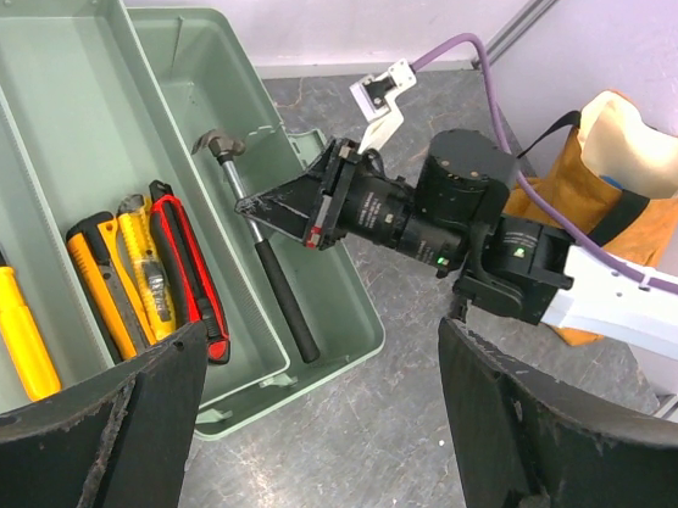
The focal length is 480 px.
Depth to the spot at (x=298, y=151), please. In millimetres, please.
Approximately 525 mm.
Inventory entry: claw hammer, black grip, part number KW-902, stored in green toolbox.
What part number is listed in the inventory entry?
KW-902
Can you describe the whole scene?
An open green toolbox with trays sits on a grey floor, with yellow and red-and-black hand tools in one tray and a hammer in the compartment beside it. A black and white robot arm with a purple cable reaches in from the right, and a tan bag with a dark strap rests near the pale wall. Two dark gripper fingers are visible at the bottom of the view.
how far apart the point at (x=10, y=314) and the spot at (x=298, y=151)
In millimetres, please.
It comes to 334 mm.
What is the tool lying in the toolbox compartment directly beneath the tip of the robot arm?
It is a hammer with a black grip.
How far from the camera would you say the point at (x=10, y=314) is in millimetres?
258 mm from the camera.
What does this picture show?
A robot arm's gripper reaches over an open green toolbox that holds several hand tools.
